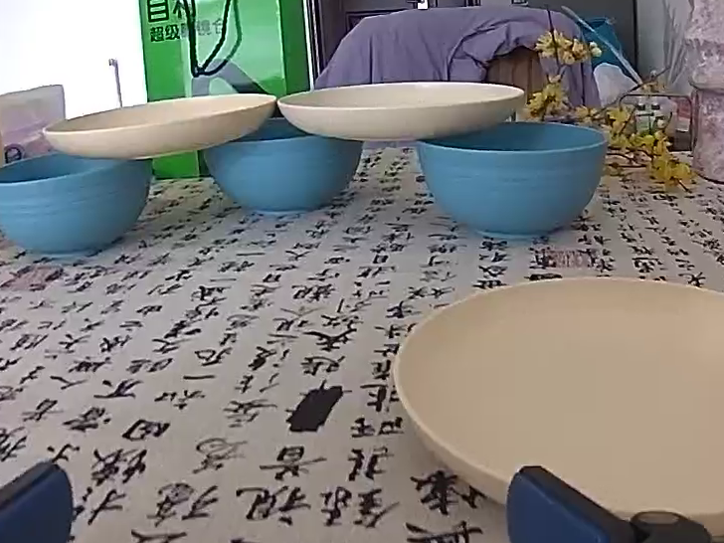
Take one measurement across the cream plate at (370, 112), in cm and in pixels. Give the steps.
Physical span ≈ 17.0 cm
Opposite edges: (285, 115), (518, 108)
Apparent span = √((518 - 285)² + (115 - 108)²) = 233 px
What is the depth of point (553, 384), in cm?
30.7
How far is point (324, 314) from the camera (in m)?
0.415
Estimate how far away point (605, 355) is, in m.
0.326
